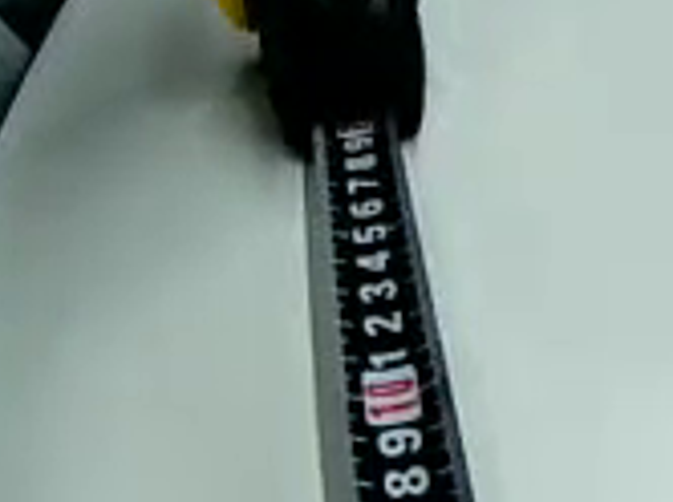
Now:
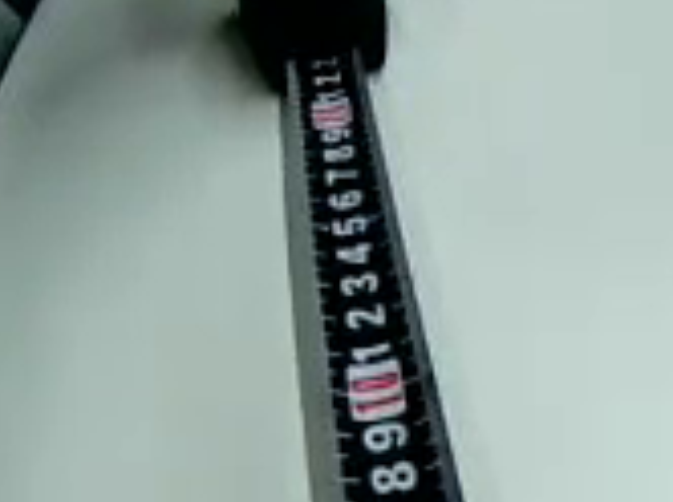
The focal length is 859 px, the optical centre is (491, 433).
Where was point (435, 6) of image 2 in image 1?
[463, 48]
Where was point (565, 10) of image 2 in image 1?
[598, 57]
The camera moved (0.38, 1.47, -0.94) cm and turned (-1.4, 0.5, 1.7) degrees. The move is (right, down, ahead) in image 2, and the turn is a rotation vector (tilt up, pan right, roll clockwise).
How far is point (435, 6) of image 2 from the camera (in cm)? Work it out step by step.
Match in image 1: (463, 48)
Lens distortion: too large to triangulate
Estimated depth ≈ 27.5 cm
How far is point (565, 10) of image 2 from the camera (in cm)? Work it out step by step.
Match in image 1: (598, 57)
Lens distortion: too large to triangulate
Estimated depth ≈ 26.9 cm
